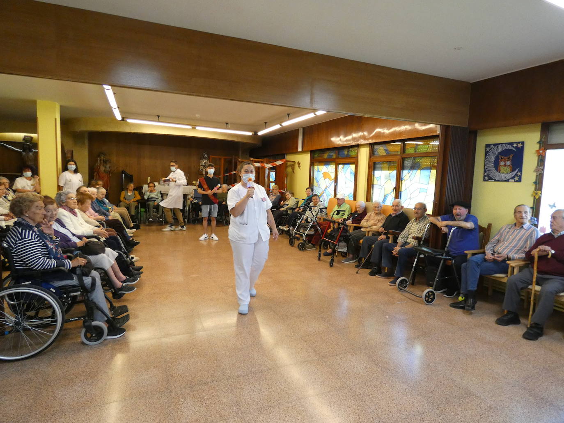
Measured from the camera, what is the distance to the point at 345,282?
473 centimetres

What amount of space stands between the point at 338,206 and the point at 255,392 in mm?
5222

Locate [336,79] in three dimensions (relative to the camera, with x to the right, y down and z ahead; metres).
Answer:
(0.66, -1.59, 4.11)

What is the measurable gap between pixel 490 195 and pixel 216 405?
459 centimetres

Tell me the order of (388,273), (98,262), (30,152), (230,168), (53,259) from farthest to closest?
(230,168) → (30,152) → (388,273) → (98,262) → (53,259)

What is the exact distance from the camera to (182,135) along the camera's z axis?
433 inches

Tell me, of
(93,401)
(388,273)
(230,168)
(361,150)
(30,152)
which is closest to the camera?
(93,401)

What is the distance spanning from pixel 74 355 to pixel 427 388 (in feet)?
8.70

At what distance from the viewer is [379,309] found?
3.76 metres

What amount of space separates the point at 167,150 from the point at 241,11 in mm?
9864

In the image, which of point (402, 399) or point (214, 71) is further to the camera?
point (214, 71)

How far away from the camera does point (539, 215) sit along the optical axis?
14.1 feet

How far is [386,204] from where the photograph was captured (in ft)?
23.5

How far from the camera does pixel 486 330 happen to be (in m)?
3.36

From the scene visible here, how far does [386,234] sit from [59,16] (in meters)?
4.71

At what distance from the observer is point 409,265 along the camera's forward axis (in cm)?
546

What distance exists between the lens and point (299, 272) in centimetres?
514

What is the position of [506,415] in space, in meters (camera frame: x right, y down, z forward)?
(1.41, 1.28, 2.14)

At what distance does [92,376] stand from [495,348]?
3.26 meters

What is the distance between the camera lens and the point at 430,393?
2.33 m

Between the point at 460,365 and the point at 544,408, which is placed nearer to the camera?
the point at 544,408

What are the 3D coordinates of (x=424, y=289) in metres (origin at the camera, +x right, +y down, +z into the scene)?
(1.89, 1.04, 4.52)

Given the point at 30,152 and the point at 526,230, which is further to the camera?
the point at 30,152
